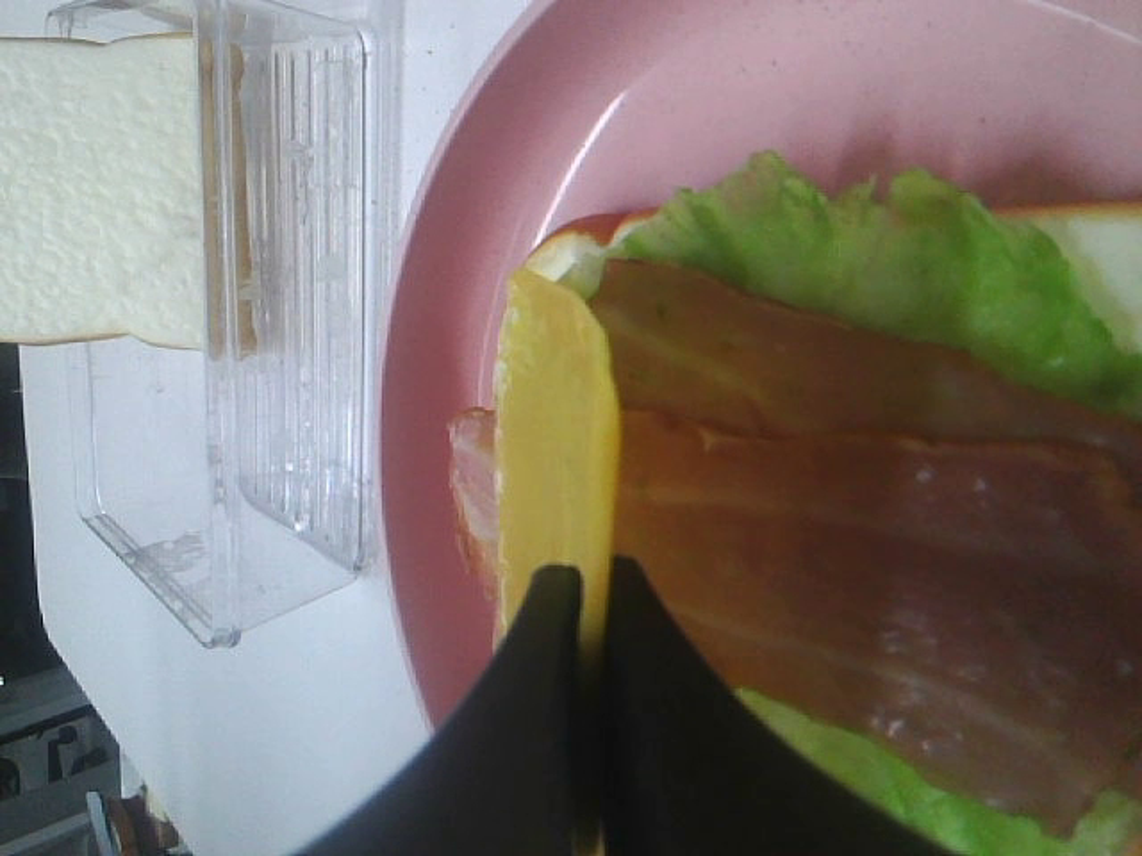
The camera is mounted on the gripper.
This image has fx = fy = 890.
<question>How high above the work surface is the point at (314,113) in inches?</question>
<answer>It's 0.0 inches up.</answer>
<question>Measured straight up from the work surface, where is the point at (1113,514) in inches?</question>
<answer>It's 1.6 inches up.</answer>
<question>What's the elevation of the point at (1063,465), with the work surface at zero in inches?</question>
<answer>It's 1.5 inches up.</answer>
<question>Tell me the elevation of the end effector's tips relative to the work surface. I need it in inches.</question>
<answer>The drop is 2.7 inches.</answer>
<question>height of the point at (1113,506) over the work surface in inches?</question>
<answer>Its height is 1.6 inches.</answer>
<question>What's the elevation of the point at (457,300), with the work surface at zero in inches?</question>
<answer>Its height is 0.9 inches.</answer>
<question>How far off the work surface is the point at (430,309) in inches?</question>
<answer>Its height is 1.1 inches.</answer>
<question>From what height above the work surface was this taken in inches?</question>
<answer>The camera is at 5.8 inches.</answer>
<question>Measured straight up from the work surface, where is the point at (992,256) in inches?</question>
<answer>Its height is 1.2 inches.</answer>
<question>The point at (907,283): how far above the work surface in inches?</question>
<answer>It's 1.2 inches up.</answer>
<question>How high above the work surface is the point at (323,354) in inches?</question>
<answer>It's 0.0 inches up.</answer>
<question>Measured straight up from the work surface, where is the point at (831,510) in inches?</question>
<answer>It's 1.5 inches up.</answer>
